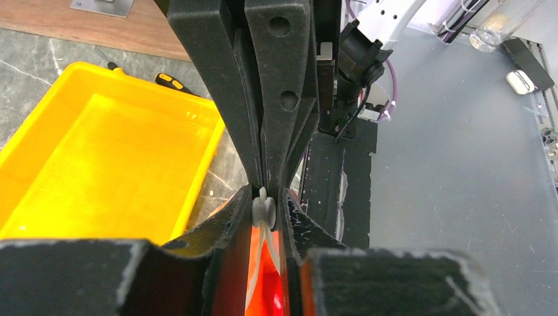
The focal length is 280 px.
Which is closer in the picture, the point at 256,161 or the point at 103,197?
the point at 256,161

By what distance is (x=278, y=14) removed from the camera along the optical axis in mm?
95

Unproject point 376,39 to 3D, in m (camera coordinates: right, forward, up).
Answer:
(0.139, 0.399, 0.171)

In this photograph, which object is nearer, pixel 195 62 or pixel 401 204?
pixel 195 62

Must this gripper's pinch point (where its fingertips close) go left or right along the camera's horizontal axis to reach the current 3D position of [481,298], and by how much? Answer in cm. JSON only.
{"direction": "right", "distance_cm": 2.8}

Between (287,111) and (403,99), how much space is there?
526 mm

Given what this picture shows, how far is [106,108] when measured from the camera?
0.461 m

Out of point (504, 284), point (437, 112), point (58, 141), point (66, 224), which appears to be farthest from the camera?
point (437, 112)

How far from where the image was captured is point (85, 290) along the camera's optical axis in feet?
0.101

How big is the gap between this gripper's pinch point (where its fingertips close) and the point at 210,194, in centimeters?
30.4

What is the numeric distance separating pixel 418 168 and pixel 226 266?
523 millimetres

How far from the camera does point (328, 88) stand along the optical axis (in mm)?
165

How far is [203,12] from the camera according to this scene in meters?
0.098

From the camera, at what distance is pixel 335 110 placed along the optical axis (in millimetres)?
519

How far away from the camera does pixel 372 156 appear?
0.509 meters

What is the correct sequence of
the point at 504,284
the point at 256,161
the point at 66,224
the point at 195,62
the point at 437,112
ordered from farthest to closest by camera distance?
the point at 437,112, the point at 504,284, the point at 66,224, the point at 256,161, the point at 195,62

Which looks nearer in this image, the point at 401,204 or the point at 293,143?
the point at 293,143

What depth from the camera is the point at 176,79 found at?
51.0 cm

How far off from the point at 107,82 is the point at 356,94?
1.353 feet

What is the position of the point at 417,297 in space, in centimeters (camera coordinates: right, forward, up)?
(1.5, 3.1, -1.5)

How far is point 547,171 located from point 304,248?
0.730m

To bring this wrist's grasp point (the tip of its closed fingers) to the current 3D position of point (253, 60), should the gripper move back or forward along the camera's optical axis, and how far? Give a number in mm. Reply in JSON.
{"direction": "back", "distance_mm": 29}

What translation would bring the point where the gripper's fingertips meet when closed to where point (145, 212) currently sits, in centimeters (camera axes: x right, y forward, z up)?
(-18.5, 25.8, -5.8)

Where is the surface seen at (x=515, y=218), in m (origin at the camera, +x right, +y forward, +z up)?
(0.430, 0.509, -0.106)

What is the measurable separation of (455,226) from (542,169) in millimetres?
265

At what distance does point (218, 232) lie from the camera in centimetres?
8.6

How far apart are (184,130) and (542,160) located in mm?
708
